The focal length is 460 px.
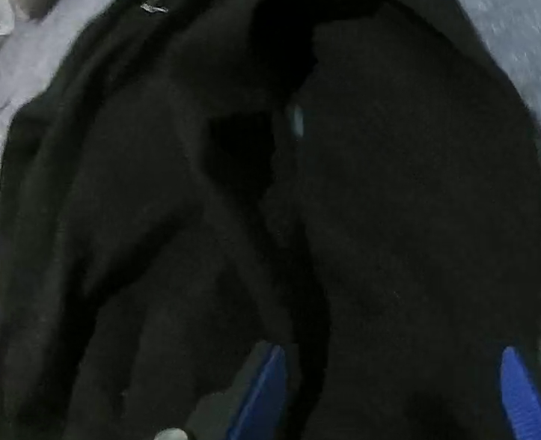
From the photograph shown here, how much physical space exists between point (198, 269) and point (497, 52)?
19.3cm

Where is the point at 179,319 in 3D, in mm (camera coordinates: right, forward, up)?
(-47, 224, -48)

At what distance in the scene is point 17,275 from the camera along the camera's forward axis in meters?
0.345

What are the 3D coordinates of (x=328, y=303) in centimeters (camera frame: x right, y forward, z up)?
(2.4, 19.1, -3.5)

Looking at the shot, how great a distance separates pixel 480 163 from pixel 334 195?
6.8 cm

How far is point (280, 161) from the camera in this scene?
0.241 metres

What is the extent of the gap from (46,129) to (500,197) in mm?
408

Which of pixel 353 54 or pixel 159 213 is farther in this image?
pixel 159 213

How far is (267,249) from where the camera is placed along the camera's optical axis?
20.8 cm

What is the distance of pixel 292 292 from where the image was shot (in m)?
0.197

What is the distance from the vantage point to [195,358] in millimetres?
207

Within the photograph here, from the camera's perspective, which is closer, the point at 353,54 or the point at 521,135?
the point at 521,135

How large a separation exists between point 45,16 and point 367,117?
106.0 cm

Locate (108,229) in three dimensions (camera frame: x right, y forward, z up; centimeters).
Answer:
(-11.0, 29.7, -0.5)

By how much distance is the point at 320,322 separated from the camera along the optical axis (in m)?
0.187

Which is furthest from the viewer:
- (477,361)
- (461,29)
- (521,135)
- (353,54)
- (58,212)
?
(58,212)

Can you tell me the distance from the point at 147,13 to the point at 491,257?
0.368 meters

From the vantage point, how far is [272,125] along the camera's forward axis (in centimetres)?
25.2

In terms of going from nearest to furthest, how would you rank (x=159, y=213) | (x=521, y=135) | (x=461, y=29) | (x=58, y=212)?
(x=521, y=135), (x=461, y=29), (x=159, y=213), (x=58, y=212)

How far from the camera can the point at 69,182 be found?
34.9cm

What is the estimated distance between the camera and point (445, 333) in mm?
156

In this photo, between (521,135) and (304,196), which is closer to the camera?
(521,135)

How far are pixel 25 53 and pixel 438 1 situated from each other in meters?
0.966
